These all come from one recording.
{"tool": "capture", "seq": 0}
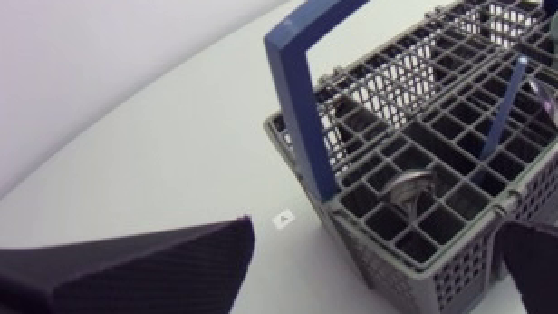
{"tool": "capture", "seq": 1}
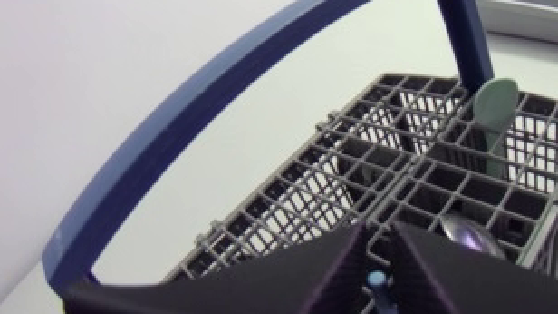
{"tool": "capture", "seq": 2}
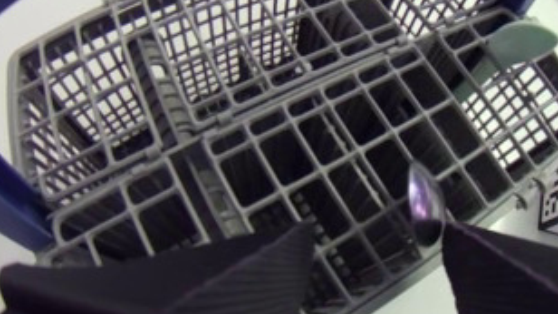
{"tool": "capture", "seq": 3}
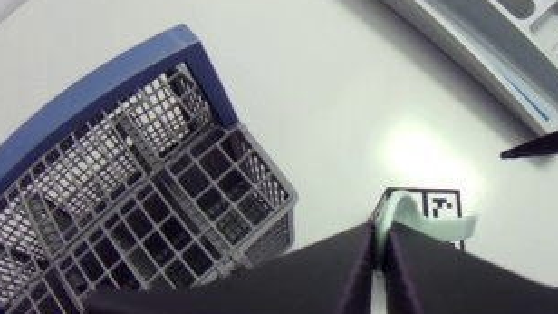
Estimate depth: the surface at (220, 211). 247 mm.
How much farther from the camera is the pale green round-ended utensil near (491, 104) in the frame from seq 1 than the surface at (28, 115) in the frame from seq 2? 43 mm.
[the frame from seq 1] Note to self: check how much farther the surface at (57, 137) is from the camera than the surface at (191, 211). 69 mm.
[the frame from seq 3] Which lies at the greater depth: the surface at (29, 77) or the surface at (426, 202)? The surface at (29, 77).
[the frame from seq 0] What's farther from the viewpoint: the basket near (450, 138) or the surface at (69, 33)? The surface at (69, 33).
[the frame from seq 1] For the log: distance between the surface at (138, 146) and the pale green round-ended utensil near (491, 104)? 159 mm.
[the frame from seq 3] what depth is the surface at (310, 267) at 68 mm.
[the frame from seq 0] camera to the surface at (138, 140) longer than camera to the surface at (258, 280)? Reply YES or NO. YES.
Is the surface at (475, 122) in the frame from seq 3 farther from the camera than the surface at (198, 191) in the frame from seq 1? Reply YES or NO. NO.
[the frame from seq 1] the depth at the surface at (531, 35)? 418 mm.
